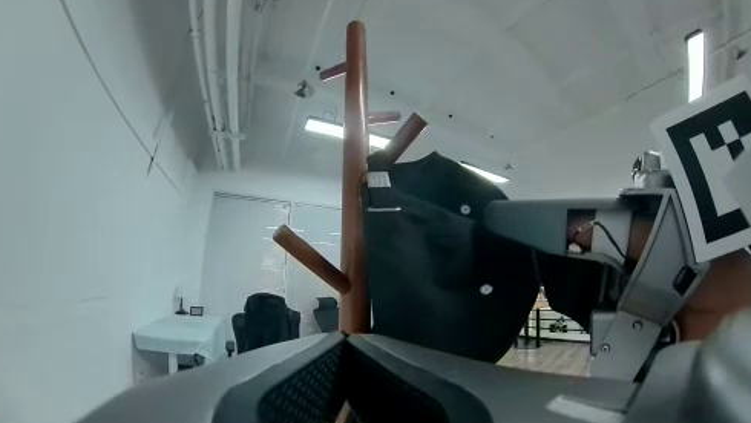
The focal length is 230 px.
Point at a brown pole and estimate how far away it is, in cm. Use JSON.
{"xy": [413, 127], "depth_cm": 19.7}
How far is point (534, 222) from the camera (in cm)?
11.9
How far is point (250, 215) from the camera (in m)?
2.980
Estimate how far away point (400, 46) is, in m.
2.155
